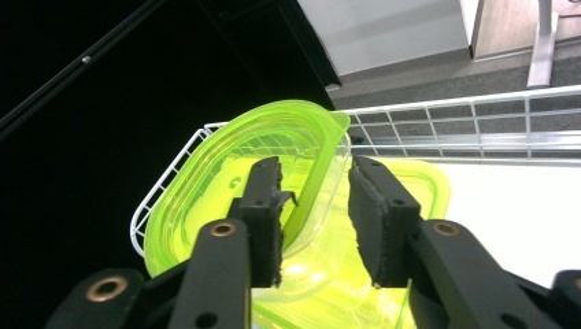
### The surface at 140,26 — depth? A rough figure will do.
1.1 m

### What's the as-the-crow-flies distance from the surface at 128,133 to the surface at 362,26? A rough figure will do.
1.3 m

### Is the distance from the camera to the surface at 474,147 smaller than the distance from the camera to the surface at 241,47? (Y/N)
Y

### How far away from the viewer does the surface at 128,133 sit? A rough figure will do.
1.1 m

